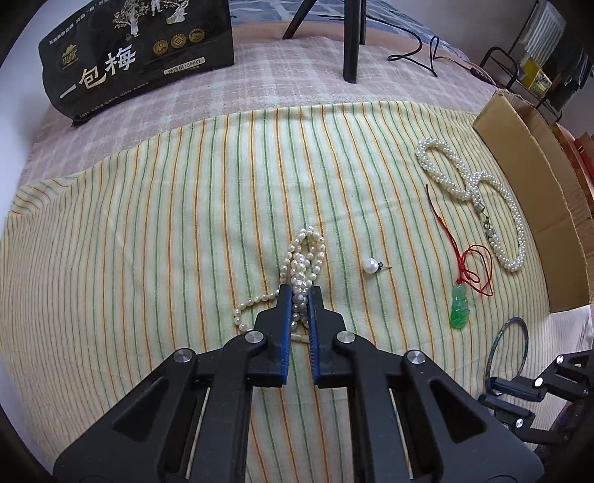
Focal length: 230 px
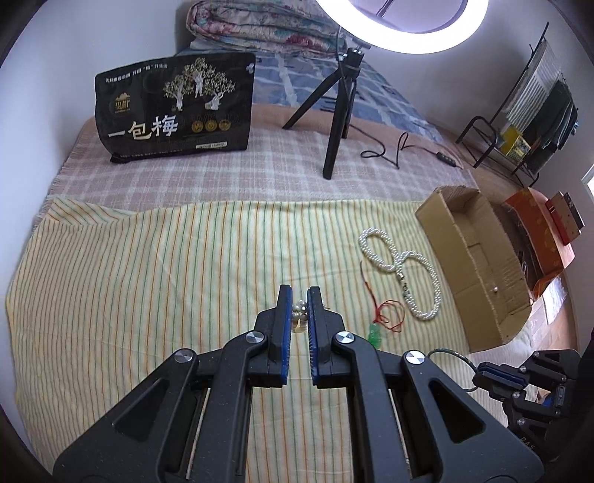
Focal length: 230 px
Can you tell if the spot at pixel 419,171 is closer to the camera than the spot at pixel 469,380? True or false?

false

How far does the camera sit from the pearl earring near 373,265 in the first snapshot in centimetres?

I'd estimate 12.4 cm.

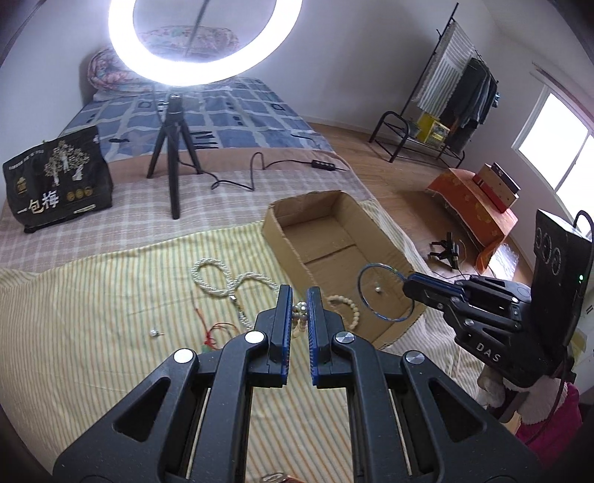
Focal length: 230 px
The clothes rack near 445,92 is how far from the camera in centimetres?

Somewhere near 144.1 cm.

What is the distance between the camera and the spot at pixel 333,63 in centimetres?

Looks like 138.3 cm.

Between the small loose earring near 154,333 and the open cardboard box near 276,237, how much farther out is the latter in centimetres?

Depth difference is 10.6 cm.

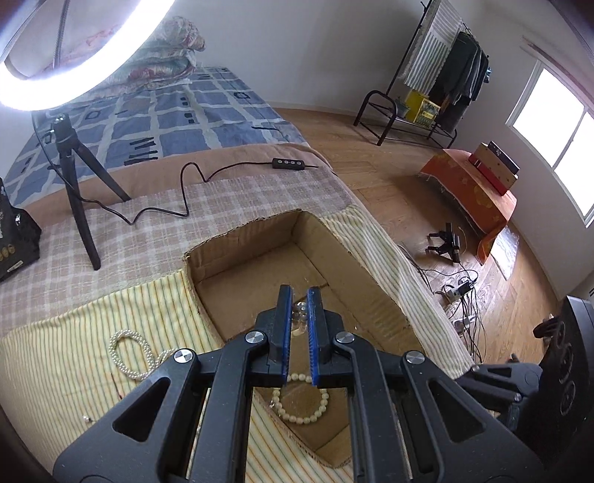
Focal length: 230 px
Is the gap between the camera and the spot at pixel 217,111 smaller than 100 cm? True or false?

true

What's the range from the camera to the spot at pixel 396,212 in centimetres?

Close to 107.2 cm.

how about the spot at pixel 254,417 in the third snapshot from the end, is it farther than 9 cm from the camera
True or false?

true

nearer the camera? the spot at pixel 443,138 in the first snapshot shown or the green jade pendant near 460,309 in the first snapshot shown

The green jade pendant near 460,309 in the first snapshot shown is closest.

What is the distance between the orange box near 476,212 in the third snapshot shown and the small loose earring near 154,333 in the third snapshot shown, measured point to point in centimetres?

It's about 176.1 cm.

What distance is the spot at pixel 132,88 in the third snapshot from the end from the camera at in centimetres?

19.5 cm, roughly.

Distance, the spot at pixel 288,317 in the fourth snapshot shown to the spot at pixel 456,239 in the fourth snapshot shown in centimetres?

approx 111.8 cm

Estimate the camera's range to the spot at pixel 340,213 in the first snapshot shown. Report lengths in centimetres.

13.6 cm or so.

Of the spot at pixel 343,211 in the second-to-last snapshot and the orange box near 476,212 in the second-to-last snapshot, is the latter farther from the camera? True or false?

true

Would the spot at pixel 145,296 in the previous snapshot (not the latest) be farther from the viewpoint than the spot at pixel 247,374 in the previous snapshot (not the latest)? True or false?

true

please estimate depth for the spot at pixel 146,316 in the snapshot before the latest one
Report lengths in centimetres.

That's 22.9 cm.

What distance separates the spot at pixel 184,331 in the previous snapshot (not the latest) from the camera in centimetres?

The spot at pixel 184,331 in the previous snapshot (not the latest) sits about 23.7 cm away.

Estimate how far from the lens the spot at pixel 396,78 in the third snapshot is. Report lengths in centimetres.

Somewhere near 162.7 cm.

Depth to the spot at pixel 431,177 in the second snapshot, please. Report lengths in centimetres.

Estimated at 42.4 cm.

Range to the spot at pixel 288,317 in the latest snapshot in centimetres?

About 9.2 cm from the camera.

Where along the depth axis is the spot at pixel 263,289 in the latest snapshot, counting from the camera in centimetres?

26.8 cm.

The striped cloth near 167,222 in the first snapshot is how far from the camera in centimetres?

12.5 cm or so.

